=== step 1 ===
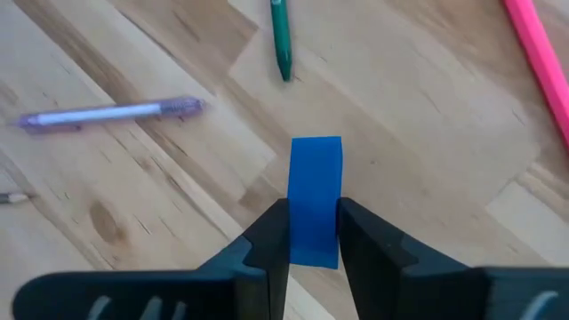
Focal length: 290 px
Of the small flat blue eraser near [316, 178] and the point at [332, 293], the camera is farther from the point at [332, 293].
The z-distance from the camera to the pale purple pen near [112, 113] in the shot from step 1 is 17.3 cm.
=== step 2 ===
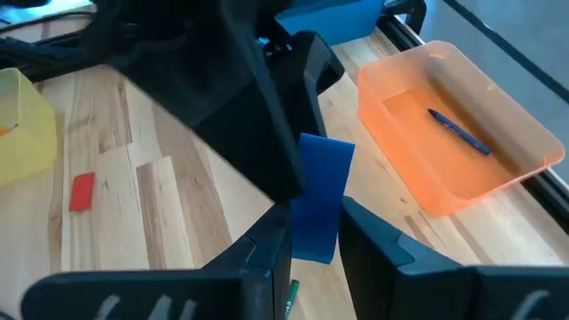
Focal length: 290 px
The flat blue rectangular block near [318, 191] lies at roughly 9.8 cm from the camera.
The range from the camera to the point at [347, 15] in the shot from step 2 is 41.9 cm.
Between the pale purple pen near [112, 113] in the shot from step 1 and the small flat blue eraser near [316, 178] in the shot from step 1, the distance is 13.9 cm.
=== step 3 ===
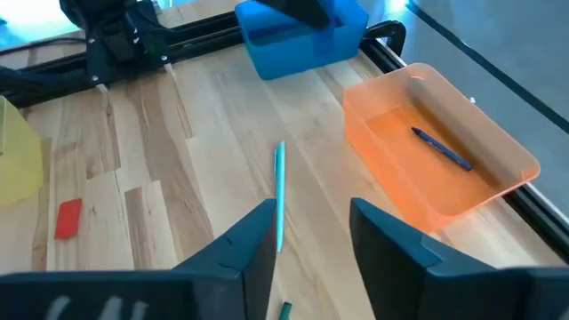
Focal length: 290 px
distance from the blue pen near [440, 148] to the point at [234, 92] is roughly 30.4 cm
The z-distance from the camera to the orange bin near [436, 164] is 36.1 cm.
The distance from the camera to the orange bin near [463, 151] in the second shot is 34.5 cm.
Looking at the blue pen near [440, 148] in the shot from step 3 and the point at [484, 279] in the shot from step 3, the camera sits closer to the point at [484, 279] in the shot from step 3.
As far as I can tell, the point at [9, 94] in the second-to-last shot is 36.6 cm from the camera.
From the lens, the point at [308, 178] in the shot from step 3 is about 35.9 cm away.
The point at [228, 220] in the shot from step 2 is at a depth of 31.8 cm.
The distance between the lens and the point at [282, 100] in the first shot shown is 14.8 cm.
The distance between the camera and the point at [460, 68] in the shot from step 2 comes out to 34.5 cm.
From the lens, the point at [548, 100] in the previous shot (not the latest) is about 145.4 cm away.
